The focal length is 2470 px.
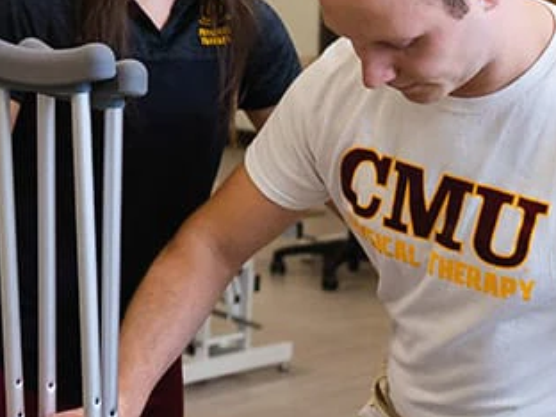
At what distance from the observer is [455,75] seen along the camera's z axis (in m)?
1.83

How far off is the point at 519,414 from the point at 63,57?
455mm

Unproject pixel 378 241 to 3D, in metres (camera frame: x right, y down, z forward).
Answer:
(0.08, 0.03, 1.98)

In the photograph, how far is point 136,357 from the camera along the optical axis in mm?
2068

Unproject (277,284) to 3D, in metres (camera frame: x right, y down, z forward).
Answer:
(-0.01, 0.22, 7.34)

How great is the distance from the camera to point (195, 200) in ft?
7.43

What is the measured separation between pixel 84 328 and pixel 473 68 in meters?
0.35

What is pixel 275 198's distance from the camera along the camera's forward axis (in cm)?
207

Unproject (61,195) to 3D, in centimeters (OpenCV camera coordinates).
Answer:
(-19, -1, 214)

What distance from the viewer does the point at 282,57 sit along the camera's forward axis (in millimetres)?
2370

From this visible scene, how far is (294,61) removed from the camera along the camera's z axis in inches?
93.0

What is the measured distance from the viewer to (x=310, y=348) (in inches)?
249

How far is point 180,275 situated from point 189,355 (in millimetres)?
3627

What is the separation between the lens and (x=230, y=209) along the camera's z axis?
209cm

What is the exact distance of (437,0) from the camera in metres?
1.77

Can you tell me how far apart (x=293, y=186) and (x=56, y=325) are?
0.83 feet

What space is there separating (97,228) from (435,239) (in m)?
0.27
